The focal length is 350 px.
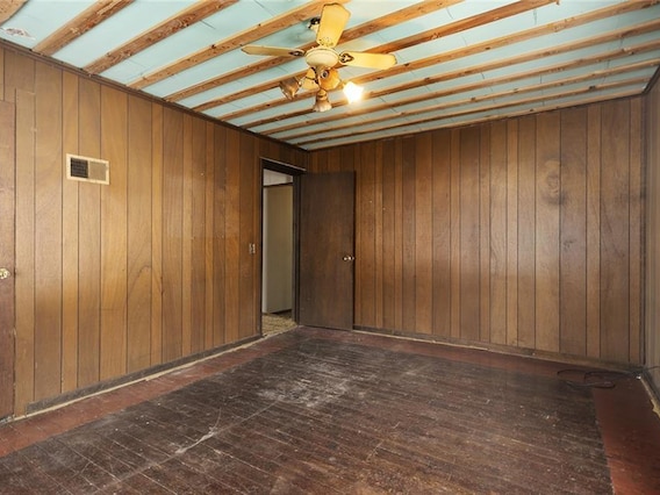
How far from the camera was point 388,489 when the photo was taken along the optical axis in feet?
5.79

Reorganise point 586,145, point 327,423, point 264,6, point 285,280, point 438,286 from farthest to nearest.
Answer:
1. point 285,280
2. point 438,286
3. point 586,145
4. point 327,423
5. point 264,6

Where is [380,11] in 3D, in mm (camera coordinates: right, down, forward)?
(302, -1403, 2057)

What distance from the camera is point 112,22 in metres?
2.22

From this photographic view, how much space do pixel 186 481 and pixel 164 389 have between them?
1354mm

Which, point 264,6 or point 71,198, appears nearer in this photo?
point 264,6

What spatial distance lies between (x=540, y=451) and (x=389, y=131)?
3.65m

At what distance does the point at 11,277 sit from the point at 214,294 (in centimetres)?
182

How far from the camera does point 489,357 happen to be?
381 cm

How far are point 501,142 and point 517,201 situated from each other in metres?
0.71

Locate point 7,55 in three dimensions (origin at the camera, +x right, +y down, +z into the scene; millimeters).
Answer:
(-2271, -1355, 2480)

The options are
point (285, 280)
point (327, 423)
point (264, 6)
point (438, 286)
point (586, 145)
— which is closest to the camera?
point (264, 6)

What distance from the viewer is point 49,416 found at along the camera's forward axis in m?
2.56

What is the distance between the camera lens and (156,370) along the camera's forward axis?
340 cm

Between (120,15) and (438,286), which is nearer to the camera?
(120,15)

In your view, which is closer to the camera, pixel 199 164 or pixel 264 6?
pixel 264 6

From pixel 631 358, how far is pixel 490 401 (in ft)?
5.83

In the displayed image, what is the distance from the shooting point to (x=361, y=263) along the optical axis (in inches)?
198

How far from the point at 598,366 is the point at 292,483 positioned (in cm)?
336

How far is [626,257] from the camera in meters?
3.39

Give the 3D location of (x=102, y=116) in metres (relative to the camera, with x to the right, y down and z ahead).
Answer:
(-1.95, -1.12, 3.01)

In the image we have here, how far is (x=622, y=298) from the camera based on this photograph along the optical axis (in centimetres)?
340

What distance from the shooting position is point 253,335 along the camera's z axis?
448 centimetres
